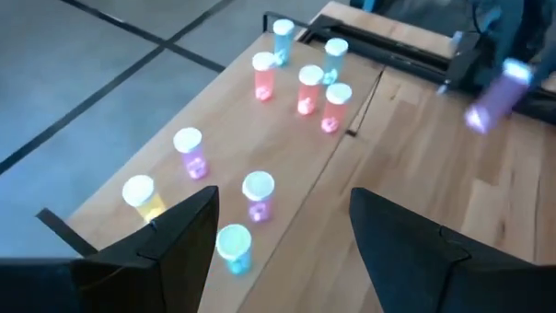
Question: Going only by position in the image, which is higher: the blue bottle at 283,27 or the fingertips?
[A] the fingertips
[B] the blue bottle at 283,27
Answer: B

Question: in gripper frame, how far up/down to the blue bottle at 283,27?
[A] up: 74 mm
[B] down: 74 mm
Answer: A

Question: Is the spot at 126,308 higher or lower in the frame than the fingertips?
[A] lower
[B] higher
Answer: A

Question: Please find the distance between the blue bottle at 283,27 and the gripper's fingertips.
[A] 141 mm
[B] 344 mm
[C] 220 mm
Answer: B

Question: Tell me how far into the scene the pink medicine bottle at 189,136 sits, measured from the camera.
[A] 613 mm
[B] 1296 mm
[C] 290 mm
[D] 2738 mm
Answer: C

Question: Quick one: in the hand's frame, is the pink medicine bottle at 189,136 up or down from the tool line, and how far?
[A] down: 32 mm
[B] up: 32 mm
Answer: A

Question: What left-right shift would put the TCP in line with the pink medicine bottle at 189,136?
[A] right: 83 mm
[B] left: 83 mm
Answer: B

